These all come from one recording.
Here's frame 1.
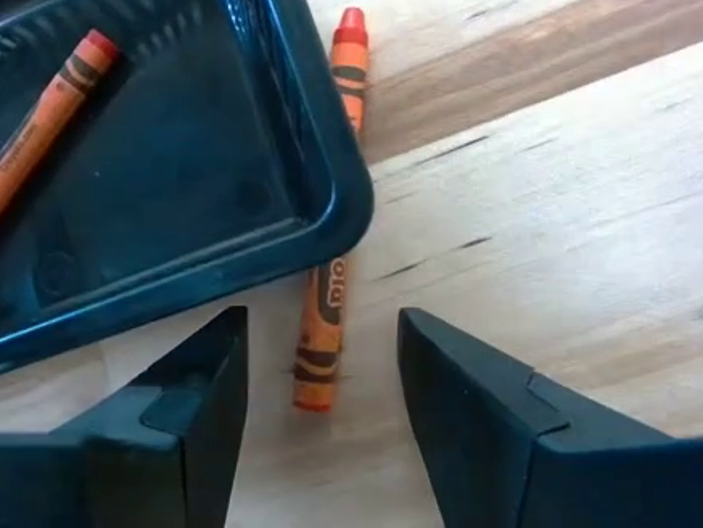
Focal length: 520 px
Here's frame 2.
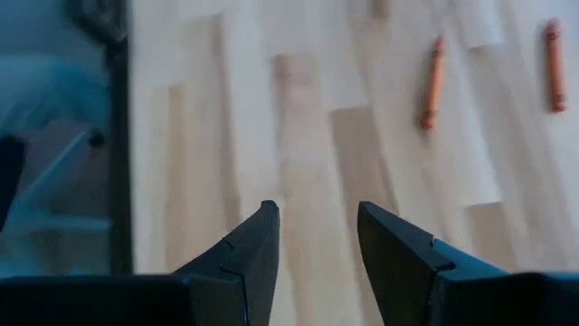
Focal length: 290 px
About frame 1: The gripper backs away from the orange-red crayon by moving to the right.
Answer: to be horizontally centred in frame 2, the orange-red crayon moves left.
